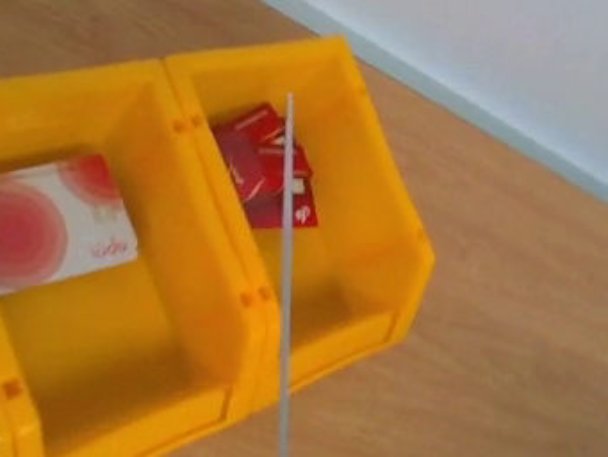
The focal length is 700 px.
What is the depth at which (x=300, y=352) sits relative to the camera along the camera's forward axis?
371 millimetres

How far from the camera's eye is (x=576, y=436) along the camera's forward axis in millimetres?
536

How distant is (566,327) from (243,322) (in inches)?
13.51

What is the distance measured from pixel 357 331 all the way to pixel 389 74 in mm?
226

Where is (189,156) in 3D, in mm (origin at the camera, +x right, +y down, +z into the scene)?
(-54, -34, 330)

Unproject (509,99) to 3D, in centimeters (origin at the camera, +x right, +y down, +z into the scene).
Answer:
(16.5, -10.3, 57.9)

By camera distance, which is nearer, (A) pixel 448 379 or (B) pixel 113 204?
(B) pixel 113 204

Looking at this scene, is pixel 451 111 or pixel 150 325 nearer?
pixel 150 325

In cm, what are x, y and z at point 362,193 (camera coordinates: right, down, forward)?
(3.4, -2.0, 41.7)

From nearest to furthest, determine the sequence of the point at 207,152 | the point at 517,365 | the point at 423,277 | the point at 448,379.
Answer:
the point at 207,152
the point at 423,277
the point at 448,379
the point at 517,365

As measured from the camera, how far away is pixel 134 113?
1.146ft

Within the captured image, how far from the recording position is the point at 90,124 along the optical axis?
36.1 cm

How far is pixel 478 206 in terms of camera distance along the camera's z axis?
54.8 cm

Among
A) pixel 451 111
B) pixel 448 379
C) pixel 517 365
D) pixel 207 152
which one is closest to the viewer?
pixel 207 152

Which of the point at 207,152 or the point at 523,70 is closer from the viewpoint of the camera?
the point at 207,152

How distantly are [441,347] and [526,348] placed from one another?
0.09 m

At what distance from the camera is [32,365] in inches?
13.09

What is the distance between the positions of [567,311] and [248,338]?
348mm

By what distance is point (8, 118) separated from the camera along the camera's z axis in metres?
0.31

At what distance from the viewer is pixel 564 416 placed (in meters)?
0.54

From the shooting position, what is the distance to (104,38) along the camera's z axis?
1.348 ft

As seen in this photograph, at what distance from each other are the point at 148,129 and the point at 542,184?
37.7cm

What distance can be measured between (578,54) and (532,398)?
25.5cm
